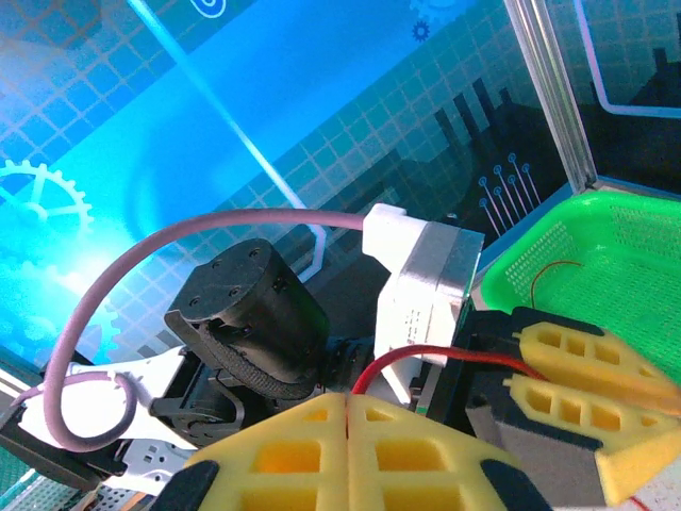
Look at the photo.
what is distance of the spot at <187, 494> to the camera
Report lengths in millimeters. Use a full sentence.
The spot at <187, 494> appears at a camera distance of 55 millimeters.

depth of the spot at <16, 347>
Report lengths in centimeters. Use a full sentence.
The spot at <16, 347> has a depth from the camera of 65.2 centimeters.

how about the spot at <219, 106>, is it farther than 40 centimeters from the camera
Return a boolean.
True

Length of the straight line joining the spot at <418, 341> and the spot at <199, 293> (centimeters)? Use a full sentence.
The estimated distance from the spot at <199, 293> to the spot at <418, 341> is 11.3 centimeters.

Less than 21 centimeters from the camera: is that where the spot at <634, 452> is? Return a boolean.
True

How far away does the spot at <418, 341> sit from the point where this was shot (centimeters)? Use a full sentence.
From where the picture was taken, the spot at <418, 341> is about 16.2 centimeters away.

